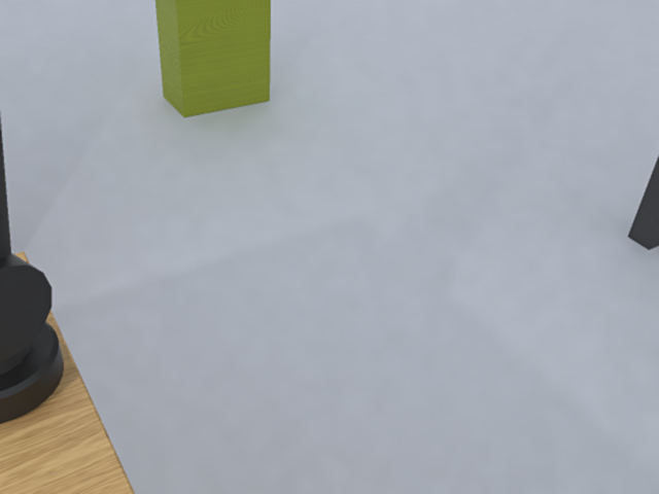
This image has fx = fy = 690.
What's the z-distance of the surface at column 470, row 261 from the camera? Use m. Digits only. Answer: 1.98
What's the z-distance of the surface at column 470, row 187 from the camera? Use m. Digits only. Answer: 2.32
What's the z-distance of the surface at column 34, row 259 from the camera? Use m. Digits only. Answer: 1.86
What's the z-distance of the surface at column 35, row 322 from the camera? Use m. Digits only. Answer: 0.55
What's the z-distance of the surface at column 551, row 290 from the camera? Use m. Digits only. Answer: 1.89
What's the z-distance of the surface at column 321, row 106 from the camera? Use m. Digits only. Answer: 2.77
need distance the surface at column 254, row 262 to the surface at column 470, row 261
Use m. Digits only. Answer: 0.61
Can you tell how far the surface at column 254, row 262 is from the camera? Use m. Digits only. Answer: 1.91
